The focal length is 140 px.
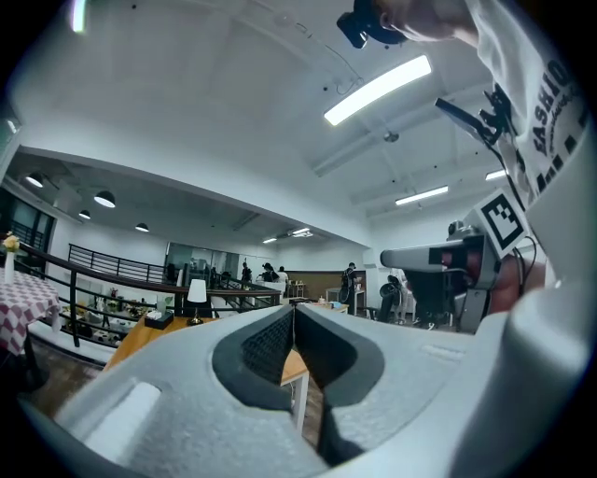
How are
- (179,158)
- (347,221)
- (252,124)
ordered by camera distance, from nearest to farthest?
1. (179,158)
2. (252,124)
3. (347,221)

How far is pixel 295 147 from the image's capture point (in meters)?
2.58

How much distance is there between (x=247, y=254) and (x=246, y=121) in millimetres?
5384

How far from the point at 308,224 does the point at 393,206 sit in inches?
122.67

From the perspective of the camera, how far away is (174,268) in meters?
5.00

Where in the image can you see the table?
(141,330)

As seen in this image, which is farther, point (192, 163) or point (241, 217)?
point (241, 217)

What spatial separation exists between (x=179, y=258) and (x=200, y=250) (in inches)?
38.31

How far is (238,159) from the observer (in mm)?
1871

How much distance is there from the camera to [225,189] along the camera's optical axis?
1670mm

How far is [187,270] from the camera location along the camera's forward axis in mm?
5263

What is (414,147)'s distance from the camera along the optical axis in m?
2.02

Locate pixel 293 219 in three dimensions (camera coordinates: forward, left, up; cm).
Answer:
(236.0, 2.3, 29.5)

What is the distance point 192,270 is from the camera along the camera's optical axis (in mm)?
5443

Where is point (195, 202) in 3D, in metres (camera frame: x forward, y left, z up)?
(4.360, 3.540, 1.257)

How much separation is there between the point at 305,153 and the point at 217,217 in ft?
14.91

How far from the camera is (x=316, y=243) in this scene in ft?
20.14

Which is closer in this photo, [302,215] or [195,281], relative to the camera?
[195,281]
